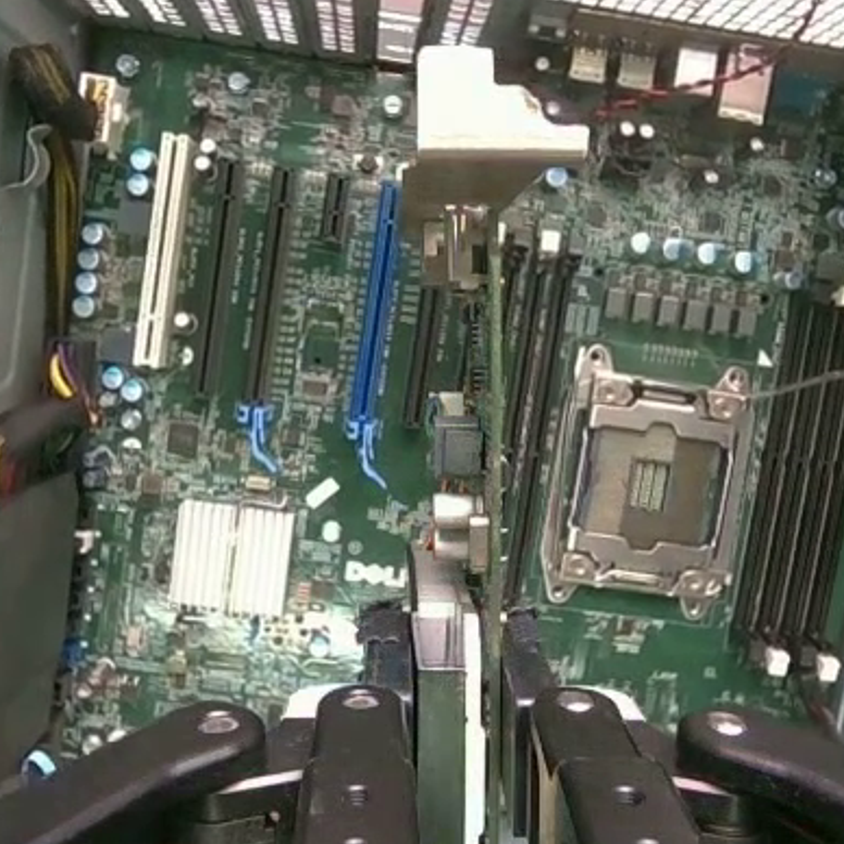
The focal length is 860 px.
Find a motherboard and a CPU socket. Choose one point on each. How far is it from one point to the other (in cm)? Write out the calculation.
Motherboard: pixel (294, 381), depth ≈ 32.9 cm
CPU socket: pixel (651, 462), depth ≈ 33.5 cm
Difference across the image ≈ 14.2 cm
Depth difference = 33.5 - 32.9 = 0.6 cm
Total distance = sqrt(difference across the image^2 + depth difference^2) = sqrt(14.2^2 + 0.6^2) = 14.2 cm
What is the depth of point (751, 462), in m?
0.340
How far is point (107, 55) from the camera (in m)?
0.318
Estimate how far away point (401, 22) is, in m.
0.275
